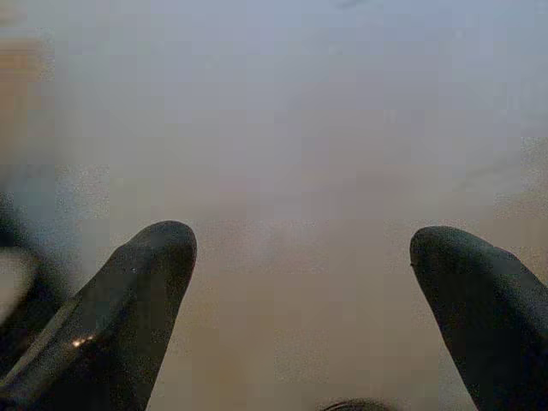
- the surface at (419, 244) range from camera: 3.9 inches.
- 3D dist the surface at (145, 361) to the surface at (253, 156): 10.4 inches.
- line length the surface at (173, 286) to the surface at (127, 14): 9.5 inches.
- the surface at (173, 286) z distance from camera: 3.4 inches.
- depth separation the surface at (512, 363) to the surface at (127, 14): 7.3 inches.
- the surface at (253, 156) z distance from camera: 12.8 inches.
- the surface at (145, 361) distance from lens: 2.9 inches.
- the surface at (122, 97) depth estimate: 11.2 inches.
